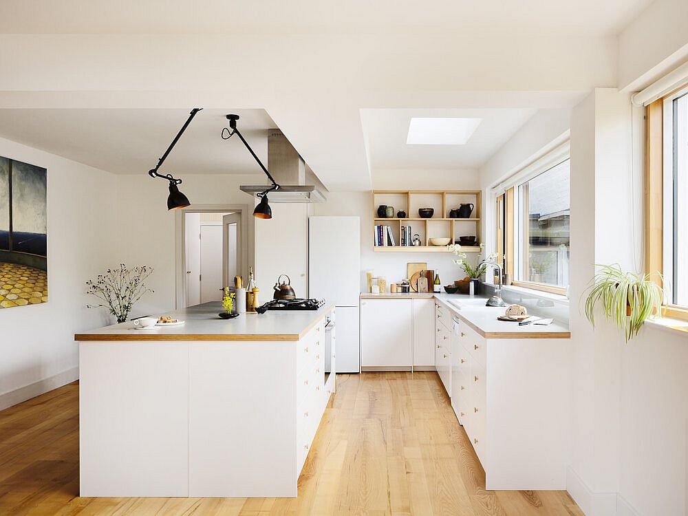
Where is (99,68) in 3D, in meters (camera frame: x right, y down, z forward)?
(-1.20, -0.93, 2.49)

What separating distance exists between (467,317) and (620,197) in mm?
1365

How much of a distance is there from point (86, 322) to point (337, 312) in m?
2.83

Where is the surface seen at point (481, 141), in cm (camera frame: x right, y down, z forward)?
(128, -109, 475)

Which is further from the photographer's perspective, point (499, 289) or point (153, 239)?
point (153, 239)

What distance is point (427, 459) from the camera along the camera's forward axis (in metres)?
3.24

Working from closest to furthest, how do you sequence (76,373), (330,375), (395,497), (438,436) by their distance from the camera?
(395,497)
(438,436)
(330,375)
(76,373)

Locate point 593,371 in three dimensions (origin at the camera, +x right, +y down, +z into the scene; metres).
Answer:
(1.24, 0.56, 2.52)

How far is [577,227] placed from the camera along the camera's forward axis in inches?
106

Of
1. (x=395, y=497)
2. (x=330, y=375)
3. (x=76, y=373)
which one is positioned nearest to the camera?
(x=395, y=497)

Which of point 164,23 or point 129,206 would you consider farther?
point 129,206

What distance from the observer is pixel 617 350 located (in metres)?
2.46

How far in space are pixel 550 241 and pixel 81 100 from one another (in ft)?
11.2

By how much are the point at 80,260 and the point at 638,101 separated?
17.7 ft

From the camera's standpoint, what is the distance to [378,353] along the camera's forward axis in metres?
5.71

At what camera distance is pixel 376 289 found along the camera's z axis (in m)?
6.23

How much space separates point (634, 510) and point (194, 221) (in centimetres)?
739

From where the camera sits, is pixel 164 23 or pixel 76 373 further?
pixel 76 373

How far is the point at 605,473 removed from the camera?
2490 millimetres

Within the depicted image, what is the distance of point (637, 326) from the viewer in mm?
2295

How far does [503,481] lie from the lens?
2.81 meters

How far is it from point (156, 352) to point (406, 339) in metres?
3.44

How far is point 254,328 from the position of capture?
116 inches
